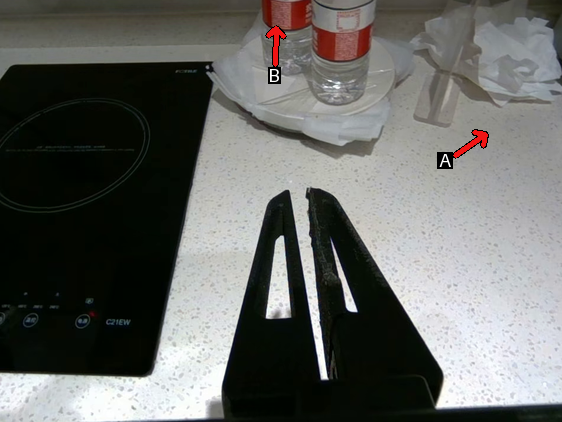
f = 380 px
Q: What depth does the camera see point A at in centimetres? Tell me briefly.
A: Its depth is about 44.4 cm.
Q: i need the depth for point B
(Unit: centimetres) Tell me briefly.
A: 43.1 cm or so.
